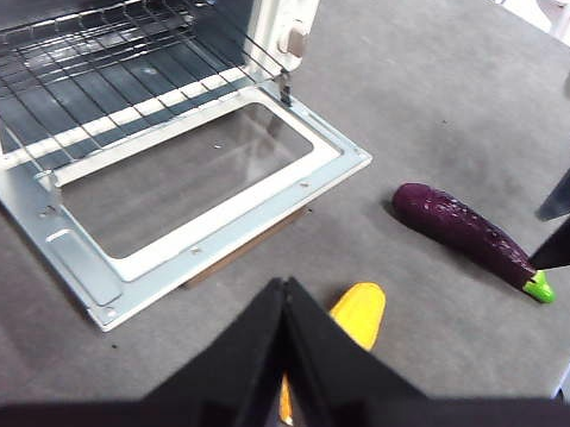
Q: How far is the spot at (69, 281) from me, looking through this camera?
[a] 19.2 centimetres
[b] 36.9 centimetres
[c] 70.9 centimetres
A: b
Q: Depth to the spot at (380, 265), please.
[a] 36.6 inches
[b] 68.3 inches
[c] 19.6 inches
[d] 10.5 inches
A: c
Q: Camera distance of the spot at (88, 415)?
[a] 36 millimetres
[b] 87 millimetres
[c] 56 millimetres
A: c
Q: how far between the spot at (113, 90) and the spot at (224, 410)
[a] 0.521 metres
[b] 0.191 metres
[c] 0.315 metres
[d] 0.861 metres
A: a
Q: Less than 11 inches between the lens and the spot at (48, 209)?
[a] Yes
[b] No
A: b
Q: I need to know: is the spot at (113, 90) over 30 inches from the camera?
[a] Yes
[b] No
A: b
